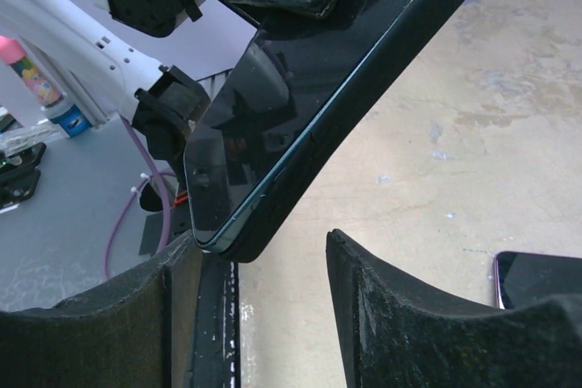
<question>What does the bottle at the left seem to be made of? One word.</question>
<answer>Plastic</answer>
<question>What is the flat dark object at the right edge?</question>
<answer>A phone</answer>
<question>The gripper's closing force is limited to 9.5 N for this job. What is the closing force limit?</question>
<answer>9.5 N</answer>
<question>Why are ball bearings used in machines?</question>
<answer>They reduce friction between moving parts so that they turn smoothly.</answer>
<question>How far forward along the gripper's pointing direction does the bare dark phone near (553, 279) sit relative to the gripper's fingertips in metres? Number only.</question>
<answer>0.040</answer>
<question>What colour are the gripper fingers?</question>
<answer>Black</answer>
